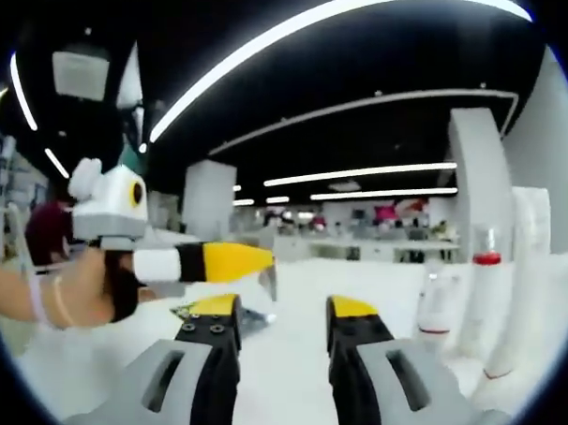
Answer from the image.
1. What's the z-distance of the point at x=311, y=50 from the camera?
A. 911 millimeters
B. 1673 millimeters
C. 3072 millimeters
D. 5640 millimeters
B
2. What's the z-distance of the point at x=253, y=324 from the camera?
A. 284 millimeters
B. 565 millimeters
A
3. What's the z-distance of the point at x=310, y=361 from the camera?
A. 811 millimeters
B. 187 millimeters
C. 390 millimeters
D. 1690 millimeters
B
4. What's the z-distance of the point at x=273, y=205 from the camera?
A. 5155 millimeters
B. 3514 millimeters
A
